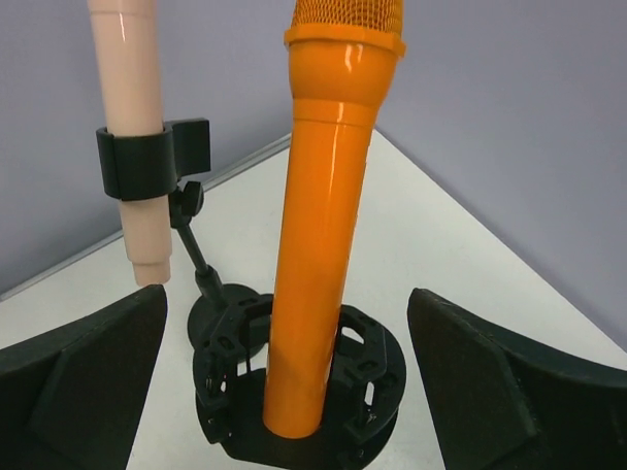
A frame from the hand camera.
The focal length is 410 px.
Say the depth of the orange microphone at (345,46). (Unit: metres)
0.149

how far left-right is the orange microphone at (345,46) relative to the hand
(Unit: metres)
right by 0.022

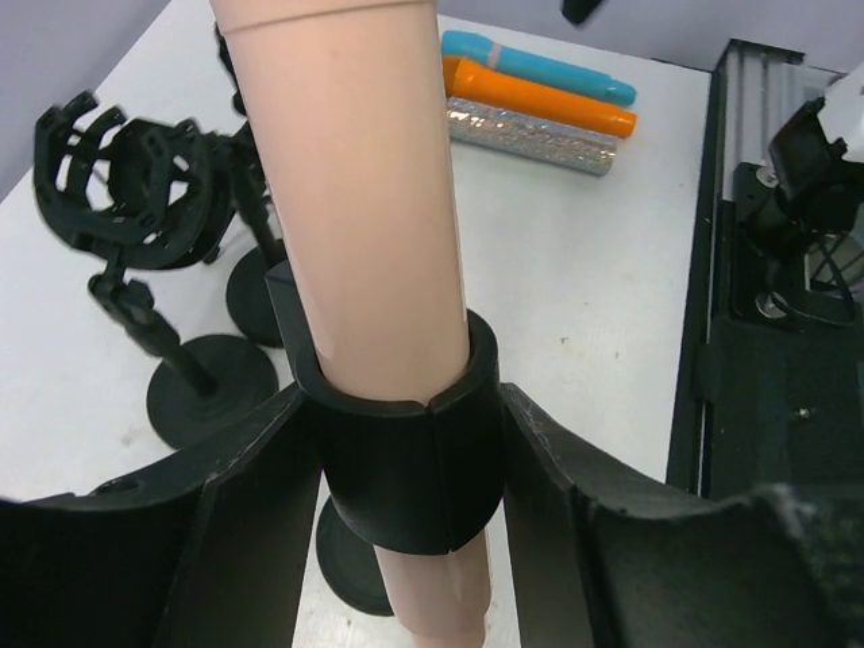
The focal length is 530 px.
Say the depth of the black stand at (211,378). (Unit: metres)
0.441

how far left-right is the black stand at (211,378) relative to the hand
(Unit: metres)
left by 0.179

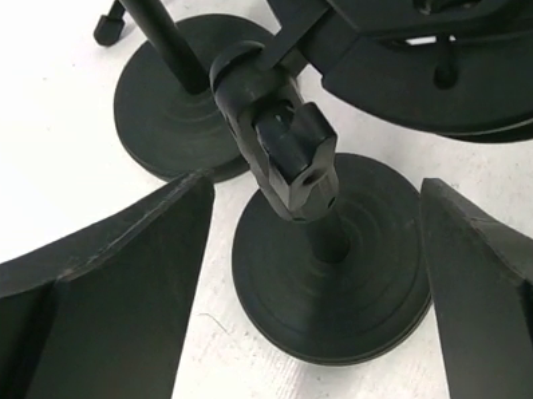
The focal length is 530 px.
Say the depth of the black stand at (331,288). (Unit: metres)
0.265

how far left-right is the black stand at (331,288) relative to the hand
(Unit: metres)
right by 0.005

